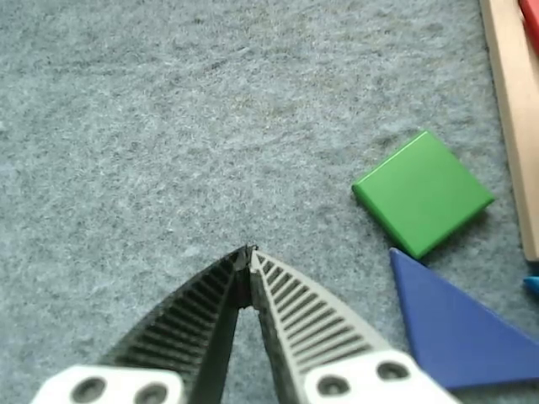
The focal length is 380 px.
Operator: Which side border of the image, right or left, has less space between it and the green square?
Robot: right
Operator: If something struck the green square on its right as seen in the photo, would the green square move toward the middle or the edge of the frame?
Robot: the middle
